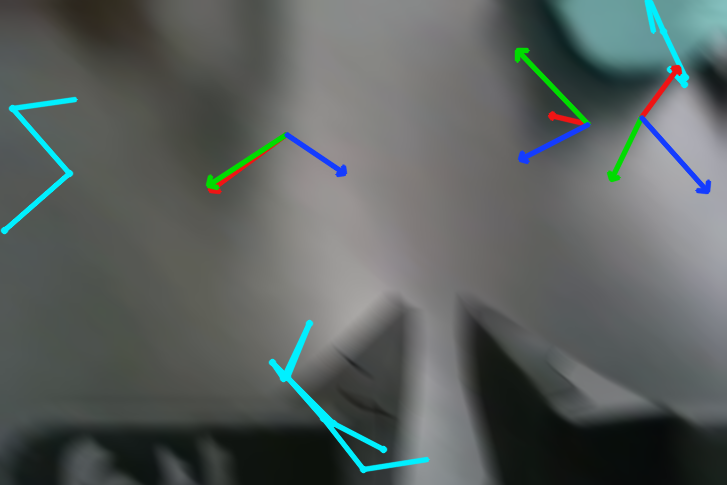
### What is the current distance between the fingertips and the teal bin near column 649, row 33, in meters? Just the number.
0.314

